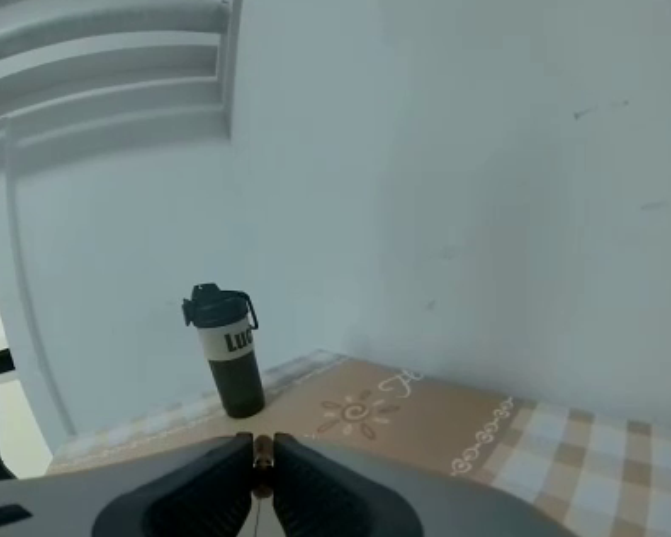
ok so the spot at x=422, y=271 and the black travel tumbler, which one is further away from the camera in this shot spot at x=422, y=271
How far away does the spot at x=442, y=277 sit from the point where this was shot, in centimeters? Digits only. 41.7
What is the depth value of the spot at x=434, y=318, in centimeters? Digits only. 44.0
